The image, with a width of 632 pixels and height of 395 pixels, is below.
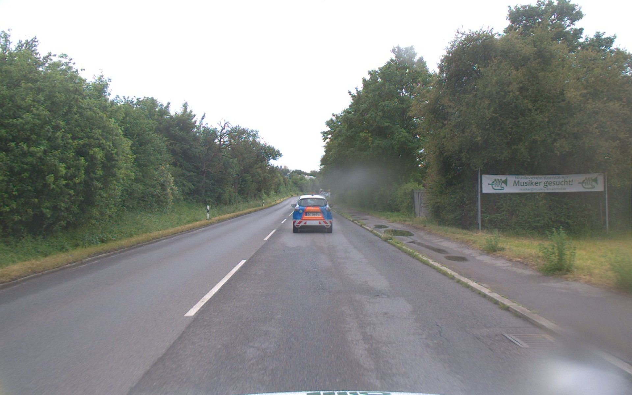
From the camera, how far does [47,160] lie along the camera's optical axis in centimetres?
1624

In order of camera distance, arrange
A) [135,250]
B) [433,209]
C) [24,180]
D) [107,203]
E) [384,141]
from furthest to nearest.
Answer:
[384,141] → [433,209] → [107,203] → [135,250] → [24,180]

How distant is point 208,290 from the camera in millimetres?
9008

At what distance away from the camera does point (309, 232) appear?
2382cm

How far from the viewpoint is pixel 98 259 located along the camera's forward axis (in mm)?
14767

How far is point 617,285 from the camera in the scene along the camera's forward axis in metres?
8.24

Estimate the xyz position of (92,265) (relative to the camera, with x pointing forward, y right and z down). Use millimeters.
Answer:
(14069, -6058, 1796)

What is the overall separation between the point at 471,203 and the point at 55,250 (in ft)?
50.4

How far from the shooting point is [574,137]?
2031 centimetres

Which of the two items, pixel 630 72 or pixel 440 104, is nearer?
pixel 630 72

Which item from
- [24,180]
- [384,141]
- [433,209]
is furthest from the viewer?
[384,141]

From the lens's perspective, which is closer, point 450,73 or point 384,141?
point 450,73

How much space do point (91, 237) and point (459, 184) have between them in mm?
15398

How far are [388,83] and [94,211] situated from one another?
3328 centimetres

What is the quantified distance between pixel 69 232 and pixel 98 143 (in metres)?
3.61

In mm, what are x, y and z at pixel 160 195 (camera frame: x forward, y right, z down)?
(37457, -11356, 45)

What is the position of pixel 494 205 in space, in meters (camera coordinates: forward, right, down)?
(21.29, 6.93, 0.43)

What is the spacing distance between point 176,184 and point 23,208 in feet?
101

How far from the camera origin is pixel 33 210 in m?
16.5

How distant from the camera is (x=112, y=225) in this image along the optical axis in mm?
24796

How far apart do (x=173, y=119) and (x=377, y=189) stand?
1971cm

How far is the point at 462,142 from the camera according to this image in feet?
66.8

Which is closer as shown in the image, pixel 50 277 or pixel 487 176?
pixel 50 277
